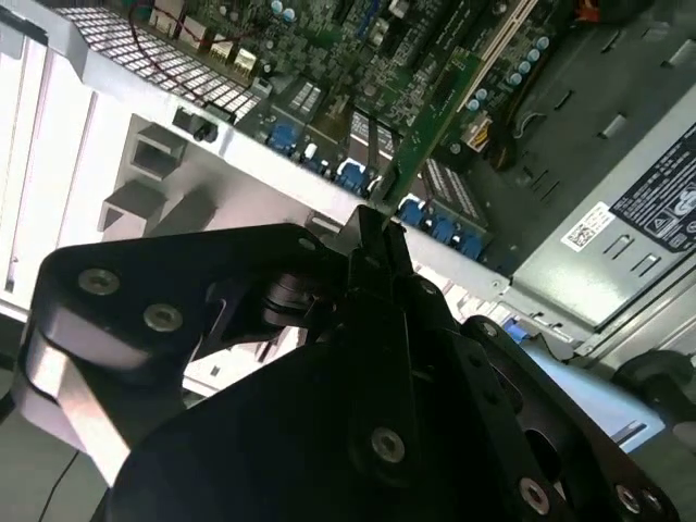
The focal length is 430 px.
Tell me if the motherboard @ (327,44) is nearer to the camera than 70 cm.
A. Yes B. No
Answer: A
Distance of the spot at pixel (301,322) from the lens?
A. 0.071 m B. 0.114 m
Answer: B
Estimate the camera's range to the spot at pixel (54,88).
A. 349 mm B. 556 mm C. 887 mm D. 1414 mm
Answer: A
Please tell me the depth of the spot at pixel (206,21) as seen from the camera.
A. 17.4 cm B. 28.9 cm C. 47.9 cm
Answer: B
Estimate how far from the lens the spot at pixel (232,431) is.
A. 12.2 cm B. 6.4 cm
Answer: B
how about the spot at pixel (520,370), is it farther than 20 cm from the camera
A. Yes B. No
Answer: B
